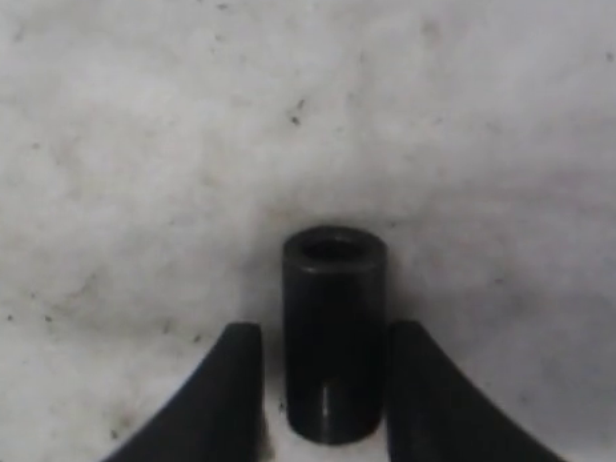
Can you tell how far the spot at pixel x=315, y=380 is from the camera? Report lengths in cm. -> Approximately 11.7 centimeters.
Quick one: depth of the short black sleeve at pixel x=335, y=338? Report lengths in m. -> Approximately 0.112 meters.
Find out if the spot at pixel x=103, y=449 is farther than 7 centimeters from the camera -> Yes.
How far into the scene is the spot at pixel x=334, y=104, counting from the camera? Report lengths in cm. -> It's about 11.0 centimeters away.
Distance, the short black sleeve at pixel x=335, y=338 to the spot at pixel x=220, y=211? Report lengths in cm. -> 3.1 centimeters
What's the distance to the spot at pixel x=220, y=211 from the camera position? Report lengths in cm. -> The camera is 12.0 centimeters from the spot at pixel x=220, y=211.
